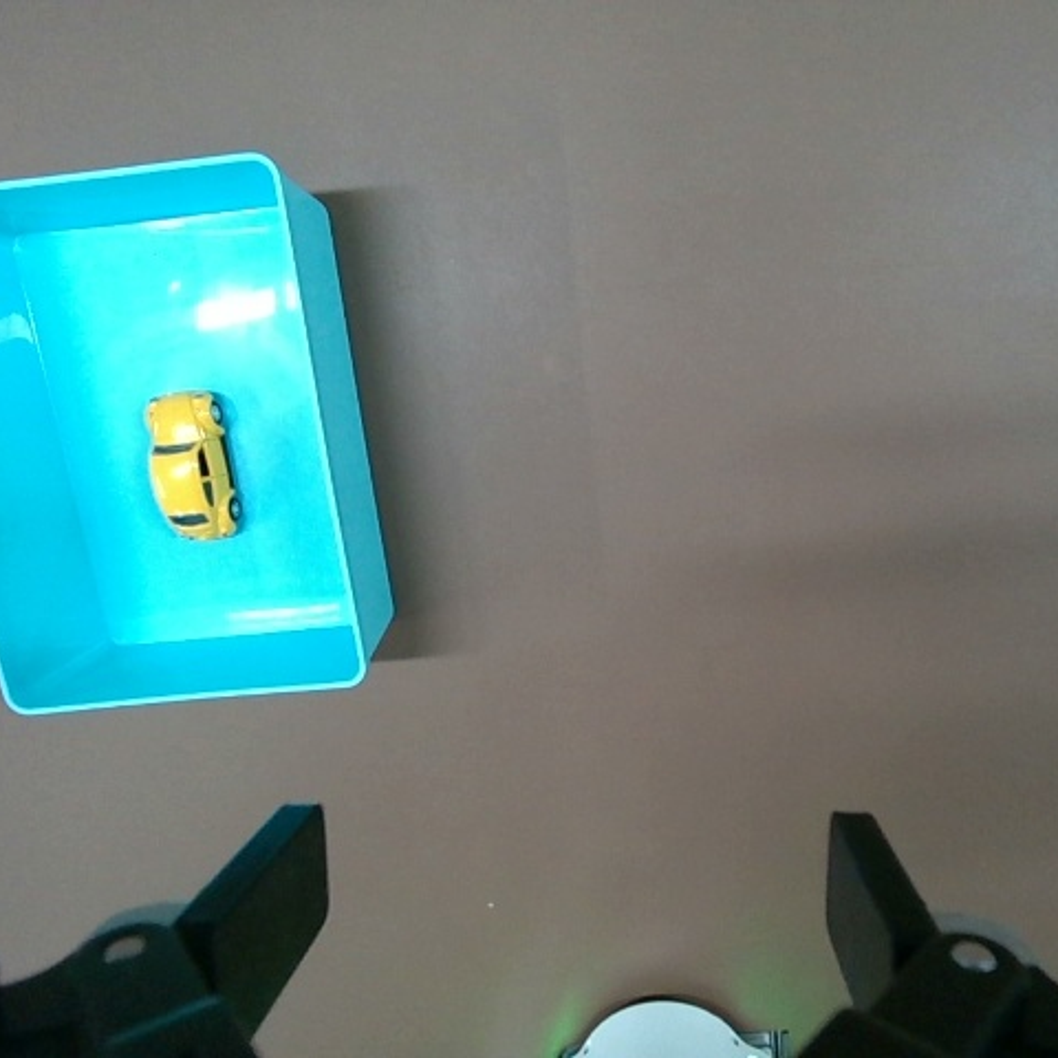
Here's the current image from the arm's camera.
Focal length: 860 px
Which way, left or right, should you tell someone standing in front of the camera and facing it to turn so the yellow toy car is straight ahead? right
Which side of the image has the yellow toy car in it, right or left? left
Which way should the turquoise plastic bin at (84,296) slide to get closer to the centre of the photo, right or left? right
